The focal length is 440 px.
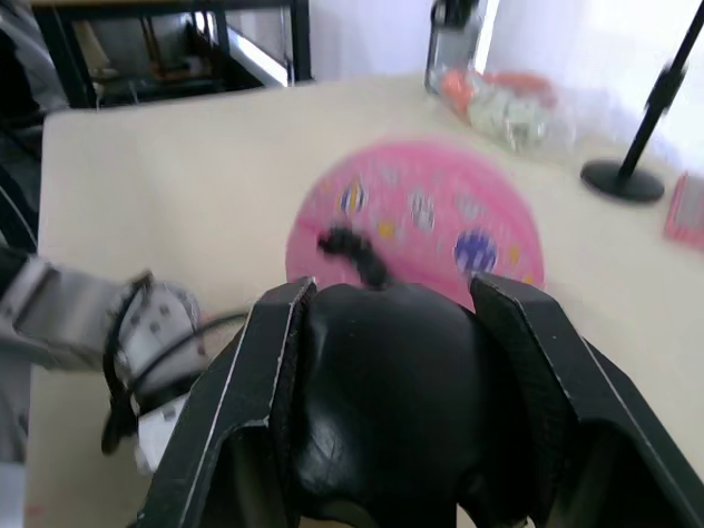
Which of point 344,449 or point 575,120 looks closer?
point 344,449

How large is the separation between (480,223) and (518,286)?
7.17 inches

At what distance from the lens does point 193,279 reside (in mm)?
407

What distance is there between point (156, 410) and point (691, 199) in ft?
2.108

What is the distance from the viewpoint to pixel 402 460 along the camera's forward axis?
0.198ft

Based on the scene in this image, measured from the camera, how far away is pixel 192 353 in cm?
26.4

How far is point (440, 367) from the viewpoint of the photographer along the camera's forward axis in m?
0.068

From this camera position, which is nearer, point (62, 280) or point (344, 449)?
point (344, 449)

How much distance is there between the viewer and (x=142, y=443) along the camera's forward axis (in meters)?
0.215

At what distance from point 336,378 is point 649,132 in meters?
0.634

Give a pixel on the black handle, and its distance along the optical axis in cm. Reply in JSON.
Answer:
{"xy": [385, 409], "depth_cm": 6.4}

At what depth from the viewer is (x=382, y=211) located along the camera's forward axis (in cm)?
26.0

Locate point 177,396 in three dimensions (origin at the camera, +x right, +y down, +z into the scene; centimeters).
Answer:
(-10.2, 7.8, 25.5)

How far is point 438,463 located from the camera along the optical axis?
6.0 centimetres

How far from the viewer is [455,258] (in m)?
0.249

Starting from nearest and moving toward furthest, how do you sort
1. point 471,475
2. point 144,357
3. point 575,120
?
point 471,475 < point 144,357 < point 575,120

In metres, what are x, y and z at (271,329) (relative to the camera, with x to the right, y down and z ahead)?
(-0.013, 0.010, 0.070)

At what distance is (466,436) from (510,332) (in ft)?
0.063
